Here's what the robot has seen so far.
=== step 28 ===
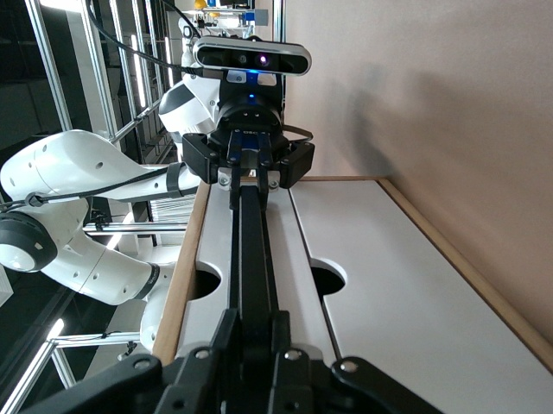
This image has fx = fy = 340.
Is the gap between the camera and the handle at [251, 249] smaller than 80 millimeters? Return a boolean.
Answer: false
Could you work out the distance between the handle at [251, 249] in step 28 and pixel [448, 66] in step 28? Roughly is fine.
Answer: 203 millimeters
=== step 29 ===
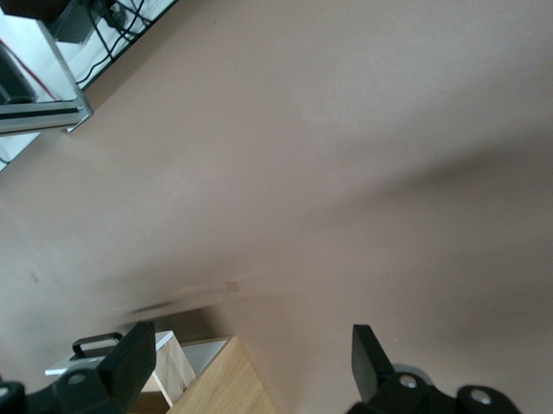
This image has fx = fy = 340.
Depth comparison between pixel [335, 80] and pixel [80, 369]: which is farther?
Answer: pixel [335, 80]
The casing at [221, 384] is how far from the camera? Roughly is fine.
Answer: 615 millimeters
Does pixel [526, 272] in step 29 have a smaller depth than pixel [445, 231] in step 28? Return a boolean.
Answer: false
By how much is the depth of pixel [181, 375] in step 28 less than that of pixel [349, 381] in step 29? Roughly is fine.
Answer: 490 millimeters
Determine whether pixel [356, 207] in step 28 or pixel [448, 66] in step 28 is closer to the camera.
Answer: pixel [448, 66] in step 28
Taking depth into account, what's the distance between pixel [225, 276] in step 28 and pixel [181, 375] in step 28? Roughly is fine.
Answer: 107 millimeters
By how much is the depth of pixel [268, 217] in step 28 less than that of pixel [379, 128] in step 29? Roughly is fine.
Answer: 148 millimeters
